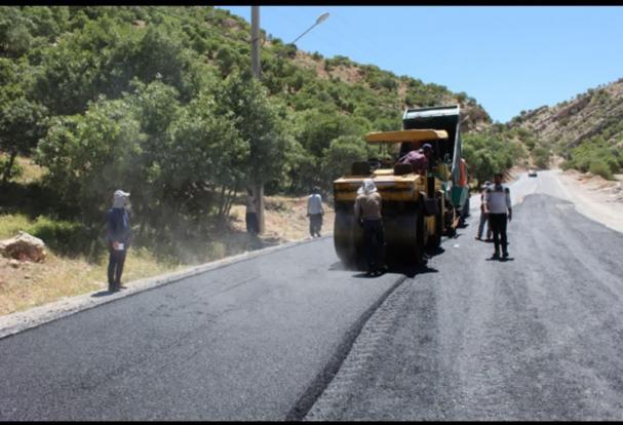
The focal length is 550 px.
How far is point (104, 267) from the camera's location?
42.7 ft

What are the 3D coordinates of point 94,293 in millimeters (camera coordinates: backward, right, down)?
(-9242, -3642, 1355)

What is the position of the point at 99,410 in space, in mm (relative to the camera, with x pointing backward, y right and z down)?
(-4160, -1608, 1496)

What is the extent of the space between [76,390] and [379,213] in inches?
243

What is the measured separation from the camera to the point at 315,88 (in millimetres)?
58844

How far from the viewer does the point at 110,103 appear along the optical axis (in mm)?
16359

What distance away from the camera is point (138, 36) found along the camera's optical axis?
85.1 feet

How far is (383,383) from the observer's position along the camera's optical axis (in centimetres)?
463

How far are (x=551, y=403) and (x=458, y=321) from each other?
87.4 inches

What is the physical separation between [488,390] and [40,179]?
17765mm

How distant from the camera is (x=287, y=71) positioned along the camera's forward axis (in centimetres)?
6175

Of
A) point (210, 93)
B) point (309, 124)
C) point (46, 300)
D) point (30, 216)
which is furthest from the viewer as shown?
point (309, 124)

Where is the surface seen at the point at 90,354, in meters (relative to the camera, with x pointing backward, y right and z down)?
(-5.43, -2.18, 1.40)

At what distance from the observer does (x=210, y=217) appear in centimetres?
1961

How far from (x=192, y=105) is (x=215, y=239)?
14.2 feet

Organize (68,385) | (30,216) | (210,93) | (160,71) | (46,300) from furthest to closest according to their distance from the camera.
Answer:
(160,71) > (210,93) > (30,216) > (46,300) > (68,385)

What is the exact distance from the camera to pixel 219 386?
15.0 feet

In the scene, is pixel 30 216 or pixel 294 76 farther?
pixel 294 76

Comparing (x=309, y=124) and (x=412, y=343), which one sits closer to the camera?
(x=412, y=343)

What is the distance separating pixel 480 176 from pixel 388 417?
61.9 m

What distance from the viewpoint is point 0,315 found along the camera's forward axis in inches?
340

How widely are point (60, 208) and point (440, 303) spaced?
1290 centimetres

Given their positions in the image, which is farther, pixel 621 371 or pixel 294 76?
pixel 294 76
